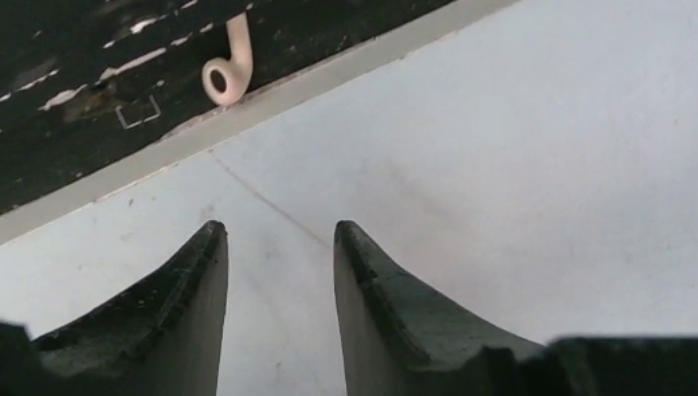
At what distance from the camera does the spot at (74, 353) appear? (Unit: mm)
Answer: 65 millimeters
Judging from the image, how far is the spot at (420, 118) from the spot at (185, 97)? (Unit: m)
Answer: 0.078 meters
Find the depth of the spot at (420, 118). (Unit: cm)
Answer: 19.5 centimeters
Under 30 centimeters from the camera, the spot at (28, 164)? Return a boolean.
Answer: True
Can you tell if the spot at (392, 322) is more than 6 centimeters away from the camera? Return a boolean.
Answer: True
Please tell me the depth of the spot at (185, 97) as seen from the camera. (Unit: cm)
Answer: 18.3 centimeters
